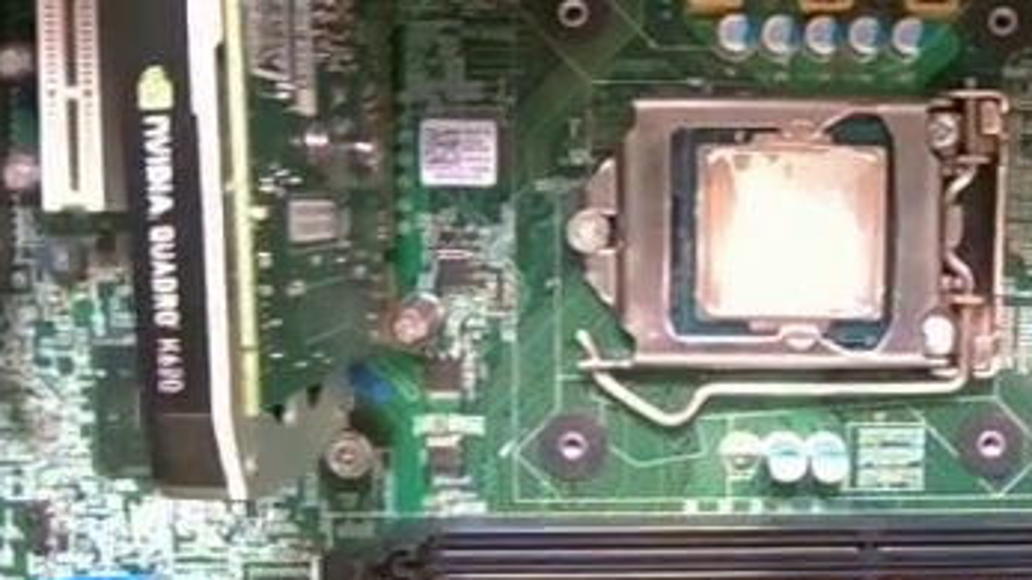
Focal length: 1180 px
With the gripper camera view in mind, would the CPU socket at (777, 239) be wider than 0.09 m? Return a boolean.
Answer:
False
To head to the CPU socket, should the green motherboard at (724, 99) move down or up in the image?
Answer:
Down.
